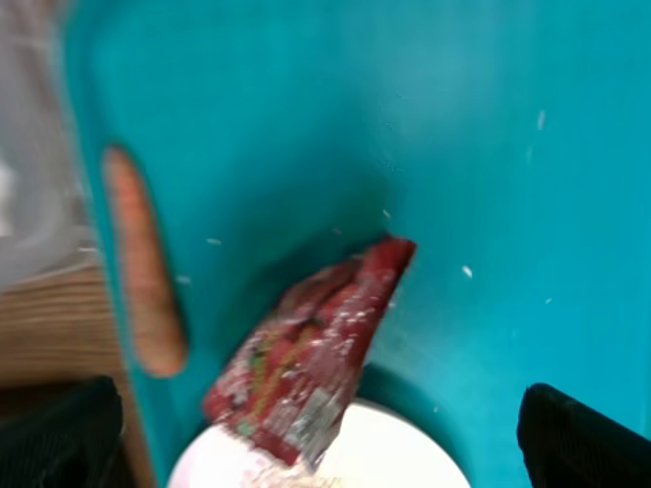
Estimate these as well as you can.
The camera's distance to point <251, 63> comes out to 8 inches.
Point <238, 460> is more remote from the camera than point <533, 172> by 2 inches.
The depth of point <631, 328> is 9 inches.
